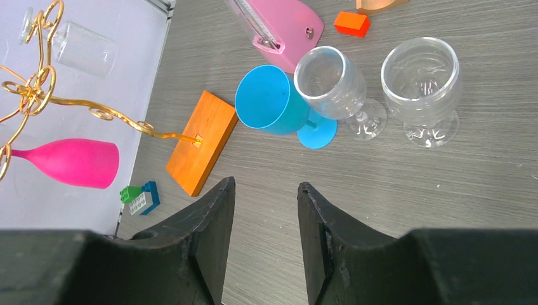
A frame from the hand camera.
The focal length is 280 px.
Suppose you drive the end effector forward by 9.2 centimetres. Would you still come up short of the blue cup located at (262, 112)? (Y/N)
Y.
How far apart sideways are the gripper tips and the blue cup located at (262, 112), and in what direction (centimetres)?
left by 0.9
